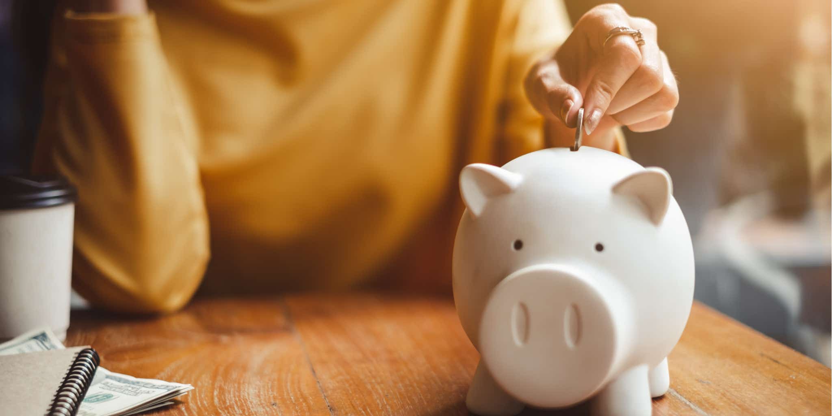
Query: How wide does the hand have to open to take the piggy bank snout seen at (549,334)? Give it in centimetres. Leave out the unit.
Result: 8.3
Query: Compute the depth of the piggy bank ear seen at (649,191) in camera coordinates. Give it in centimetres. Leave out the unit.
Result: 54.4
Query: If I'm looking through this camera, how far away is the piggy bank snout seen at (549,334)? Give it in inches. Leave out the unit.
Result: 20.9
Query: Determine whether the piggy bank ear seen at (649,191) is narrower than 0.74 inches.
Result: Nope
